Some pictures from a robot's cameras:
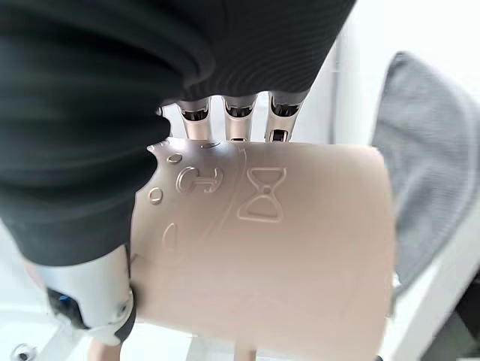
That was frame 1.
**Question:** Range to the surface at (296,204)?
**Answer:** About 8.8 cm

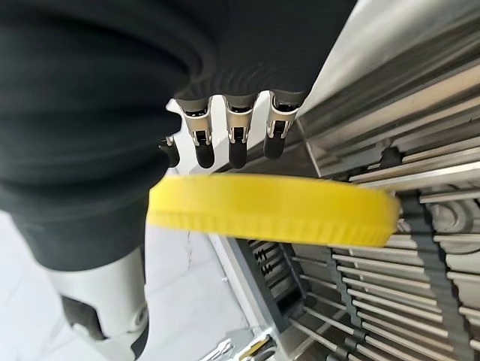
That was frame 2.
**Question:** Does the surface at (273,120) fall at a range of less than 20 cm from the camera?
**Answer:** Yep

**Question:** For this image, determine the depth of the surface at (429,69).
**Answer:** About 13.4 cm

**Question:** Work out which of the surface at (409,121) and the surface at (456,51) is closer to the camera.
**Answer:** The surface at (456,51)

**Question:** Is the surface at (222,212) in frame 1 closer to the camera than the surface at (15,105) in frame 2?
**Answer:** Nope

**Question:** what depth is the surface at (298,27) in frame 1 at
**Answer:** About 6.1 cm

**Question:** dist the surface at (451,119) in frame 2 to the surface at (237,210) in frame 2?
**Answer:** About 14.1 cm

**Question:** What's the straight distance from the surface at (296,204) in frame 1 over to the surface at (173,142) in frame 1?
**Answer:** About 6.3 cm

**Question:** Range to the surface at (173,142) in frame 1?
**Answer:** About 11.3 cm

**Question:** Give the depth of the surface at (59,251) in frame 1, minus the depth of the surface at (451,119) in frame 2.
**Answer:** -8.1 cm

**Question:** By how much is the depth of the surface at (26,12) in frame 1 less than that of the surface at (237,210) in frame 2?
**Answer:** 10.5 cm

